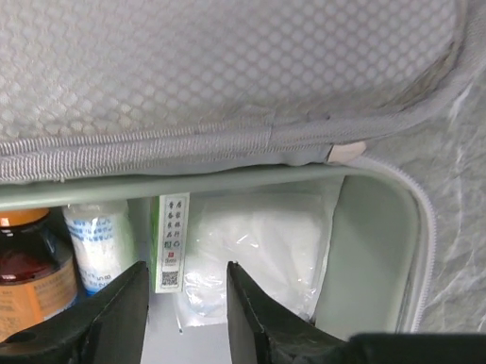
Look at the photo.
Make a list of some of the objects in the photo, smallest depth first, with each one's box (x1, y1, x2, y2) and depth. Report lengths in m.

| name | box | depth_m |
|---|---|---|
| green and white box | [151, 193, 190, 293] | 0.158 |
| clear plastic bag | [177, 178, 343, 327] | 0.198 |

